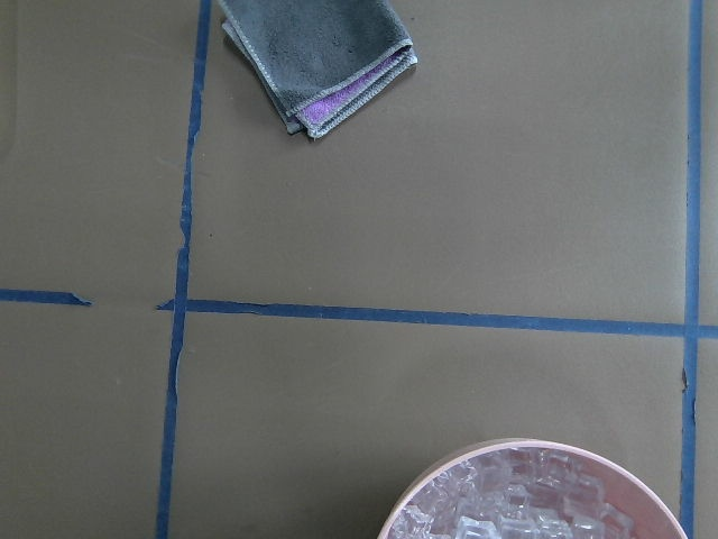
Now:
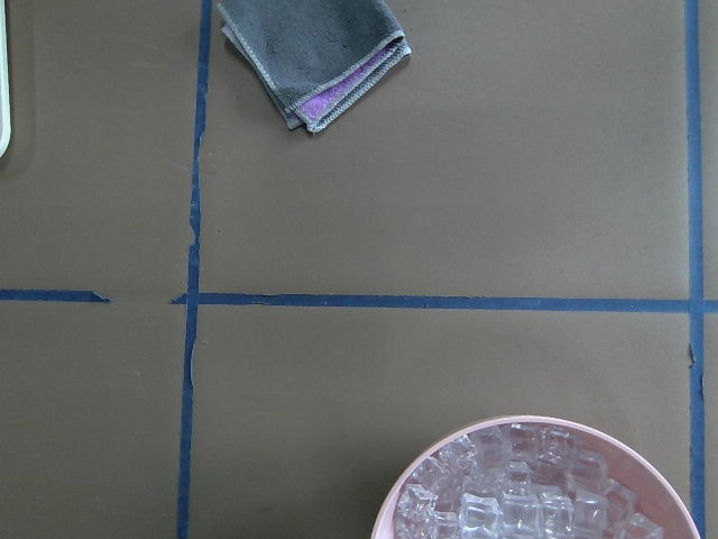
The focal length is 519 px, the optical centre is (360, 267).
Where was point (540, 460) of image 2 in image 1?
[538, 484]
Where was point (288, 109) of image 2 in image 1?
[289, 112]
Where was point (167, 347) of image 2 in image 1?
[151, 355]
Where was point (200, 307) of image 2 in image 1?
[188, 314]
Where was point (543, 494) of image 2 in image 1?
[540, 518]
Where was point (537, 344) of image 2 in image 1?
[535, 363]
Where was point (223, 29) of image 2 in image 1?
[224, 26]
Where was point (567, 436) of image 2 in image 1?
[565, 459]
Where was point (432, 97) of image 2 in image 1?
[437, 108]
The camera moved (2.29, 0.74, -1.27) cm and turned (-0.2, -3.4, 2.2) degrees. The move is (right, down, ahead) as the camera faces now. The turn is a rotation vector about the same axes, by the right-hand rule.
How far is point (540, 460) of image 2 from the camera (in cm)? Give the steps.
Same point in image 1: (538, 484)
Lens distortion: small
Without the rotation = (538, 484) rotated by (0.2, 3.4, -2.2) degrees = (581, 479)
Disparity in x = 581 - 540 = 41 px
Pixels from centre = 581 - 360 = 221 px
Depth = (focal length * move right - pixels from centre * move ahead) / disparity = (519 * 2.29 - 221 * (-1.27)) / 41 = (1188.51 - (-280.67)) / 41 = 1469.18 / 41 = 35.8 cm
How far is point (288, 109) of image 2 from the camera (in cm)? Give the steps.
Same point in image 1: (289, 112)
Lens distortion: small
Without the rotation = (289, 112) rotated by (0.2, 3.4, -2.2) degrees = (314, 113)
Disparity in x = 314 - 288 = 26 px
Pixels from centre = 314 - 360 = -46 px
Depth = (focal length * move right - pixels from centre * move ahead) / disparity = (519 * 2.29 - (-46) * (-1.27)) / 26 = (1188.51 - 58.42) / 26 = 1130.09 / 26 = 43.5 cm
